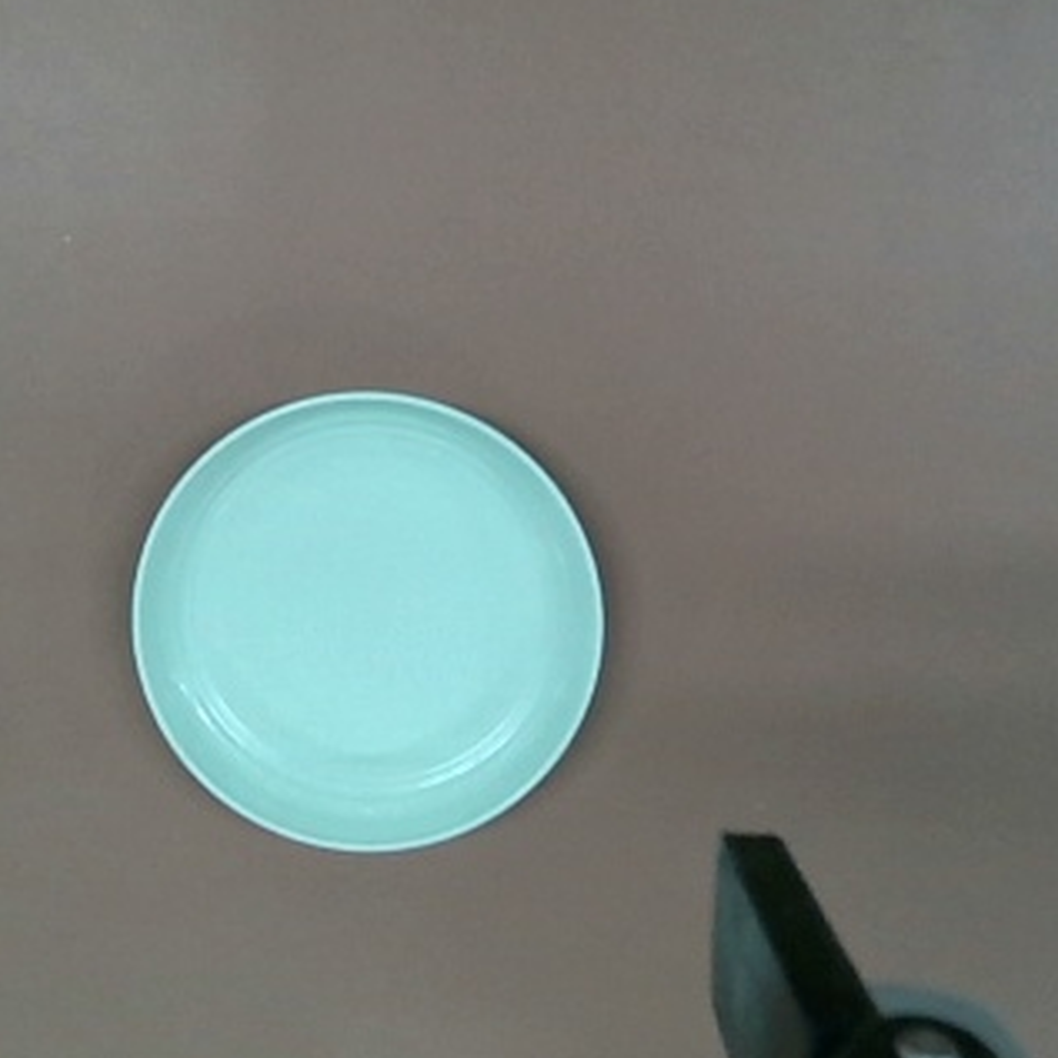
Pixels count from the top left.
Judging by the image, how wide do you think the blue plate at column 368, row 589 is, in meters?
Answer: It's about 0.197 m across.
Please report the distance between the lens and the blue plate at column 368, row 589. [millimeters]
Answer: Estimated at 560 mm.
